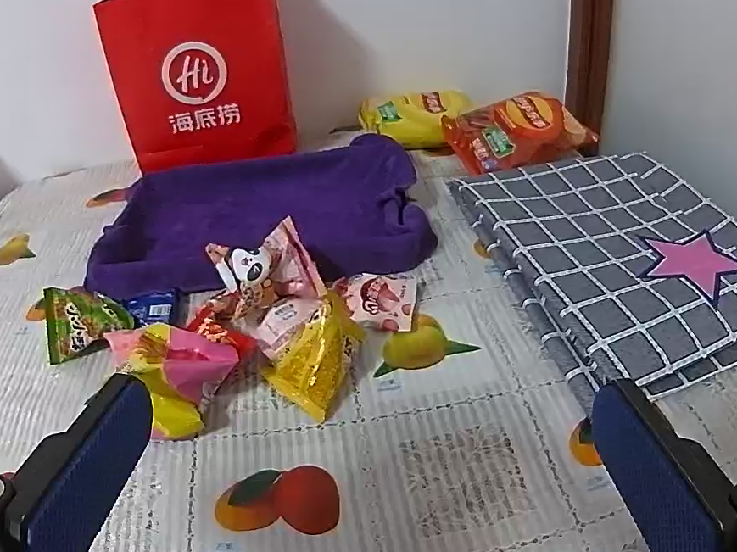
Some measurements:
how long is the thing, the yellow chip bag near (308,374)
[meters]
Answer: 0.076 meters end to end.
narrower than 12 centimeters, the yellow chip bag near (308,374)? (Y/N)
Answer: Y
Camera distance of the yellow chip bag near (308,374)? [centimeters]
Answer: The camera is 36.2 centimeters from the yellow chip bag near (308,374).
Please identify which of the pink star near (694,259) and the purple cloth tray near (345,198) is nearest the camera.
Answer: The closer one is the pink star.
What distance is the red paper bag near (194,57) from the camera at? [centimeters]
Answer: Around 59.1 centimeters.
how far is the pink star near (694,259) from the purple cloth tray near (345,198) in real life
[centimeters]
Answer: 38.6 centimeters or so.
